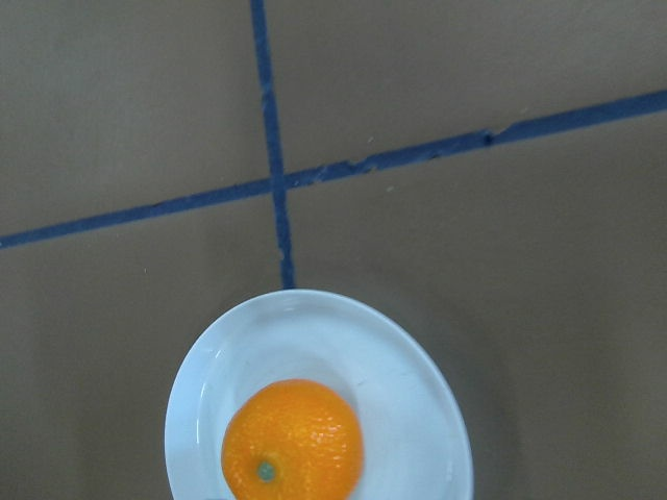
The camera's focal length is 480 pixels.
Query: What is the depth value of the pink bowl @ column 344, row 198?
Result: Not found.
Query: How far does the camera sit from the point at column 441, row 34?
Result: ~274 mm.
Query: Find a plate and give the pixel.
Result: column 313, row 334
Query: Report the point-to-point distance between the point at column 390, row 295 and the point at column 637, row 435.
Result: ~140 mm.
